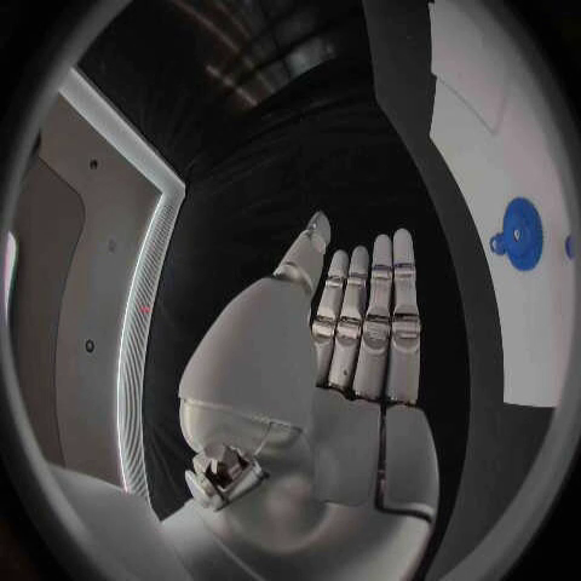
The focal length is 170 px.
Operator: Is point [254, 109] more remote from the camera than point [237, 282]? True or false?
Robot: True.
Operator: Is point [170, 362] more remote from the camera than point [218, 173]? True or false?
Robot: False.
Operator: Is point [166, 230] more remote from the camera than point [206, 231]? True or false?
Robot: True.
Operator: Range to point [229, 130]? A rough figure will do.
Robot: Around 1094 mm.
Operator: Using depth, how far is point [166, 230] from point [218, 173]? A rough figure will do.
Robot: Around 693 mm.
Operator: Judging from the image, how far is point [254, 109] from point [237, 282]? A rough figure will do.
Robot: Around 1122 mm.
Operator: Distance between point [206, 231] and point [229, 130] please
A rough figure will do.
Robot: Around 773 mm.
